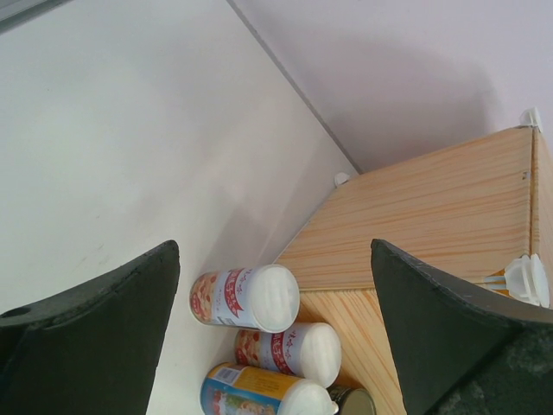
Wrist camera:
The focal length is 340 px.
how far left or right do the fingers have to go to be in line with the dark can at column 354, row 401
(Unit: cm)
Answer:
About 9.3 cm right, I think.
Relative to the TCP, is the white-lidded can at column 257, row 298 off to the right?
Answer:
No.
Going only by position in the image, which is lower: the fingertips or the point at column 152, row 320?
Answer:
The point at column 152, row 320 is lower in the image.
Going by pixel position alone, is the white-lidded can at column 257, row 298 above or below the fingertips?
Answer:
In the 2D image, the white-lidded can at column 257, row 298 is below the fingertips.
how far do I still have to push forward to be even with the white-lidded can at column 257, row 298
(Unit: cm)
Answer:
5.9 cm ahead.
